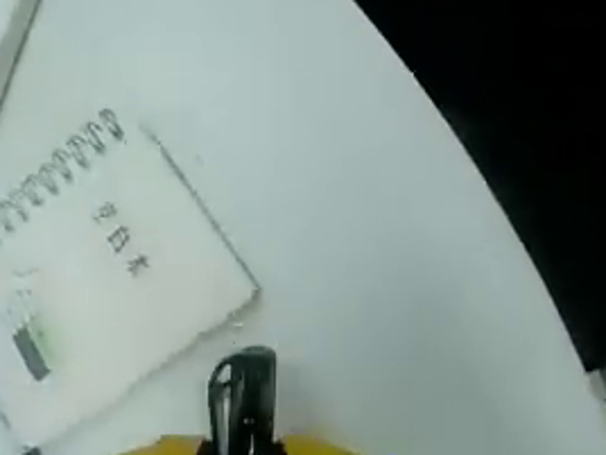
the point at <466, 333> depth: 0.153 m
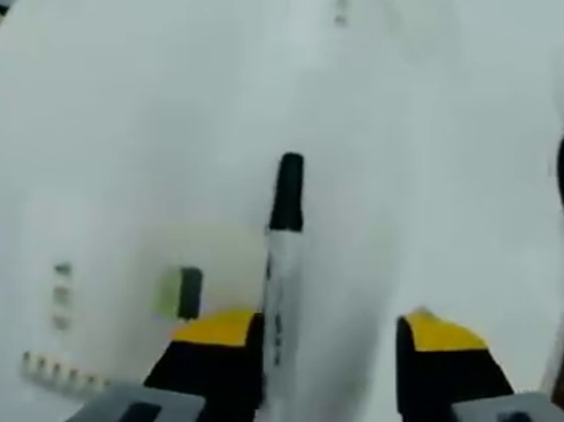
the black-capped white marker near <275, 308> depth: 0.131 m
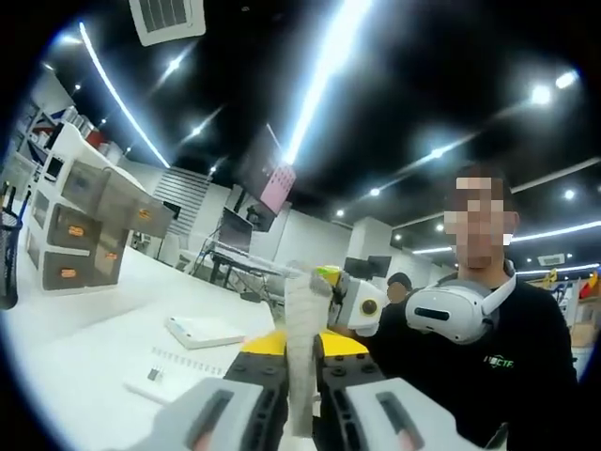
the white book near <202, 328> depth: 0.299 m
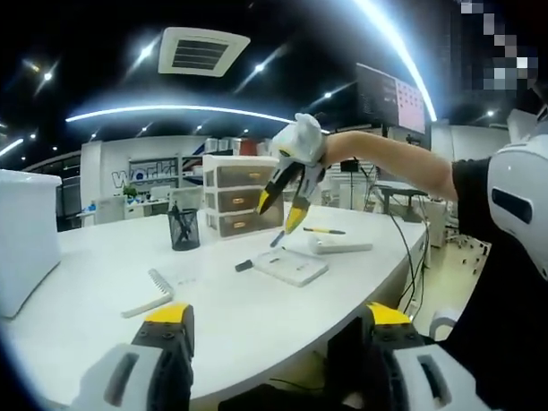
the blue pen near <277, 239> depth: 0.494 m
